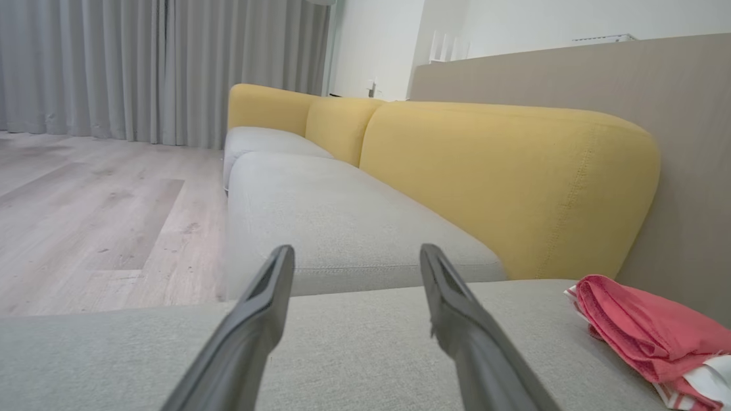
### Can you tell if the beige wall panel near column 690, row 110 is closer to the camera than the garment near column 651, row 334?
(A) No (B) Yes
A

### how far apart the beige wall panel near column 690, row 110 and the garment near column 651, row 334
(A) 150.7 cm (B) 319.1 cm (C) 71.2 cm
C

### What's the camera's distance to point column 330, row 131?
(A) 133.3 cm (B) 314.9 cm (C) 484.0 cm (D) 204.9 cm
D

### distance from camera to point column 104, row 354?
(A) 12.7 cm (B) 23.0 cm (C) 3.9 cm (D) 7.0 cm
B

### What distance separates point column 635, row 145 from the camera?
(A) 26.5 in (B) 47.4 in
A

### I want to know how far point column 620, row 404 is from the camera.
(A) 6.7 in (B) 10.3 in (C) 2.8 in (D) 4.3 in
B

